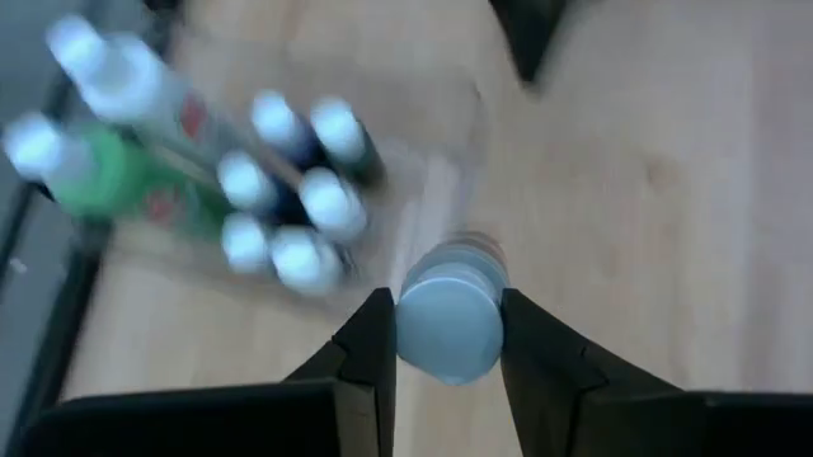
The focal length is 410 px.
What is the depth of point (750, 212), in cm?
30.7
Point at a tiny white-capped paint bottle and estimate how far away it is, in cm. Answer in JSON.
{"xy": [328, 196], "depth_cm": 23.7}
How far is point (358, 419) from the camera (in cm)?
4.5
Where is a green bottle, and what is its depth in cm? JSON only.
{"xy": [108, 182], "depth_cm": 21.8}
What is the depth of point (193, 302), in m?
0.346
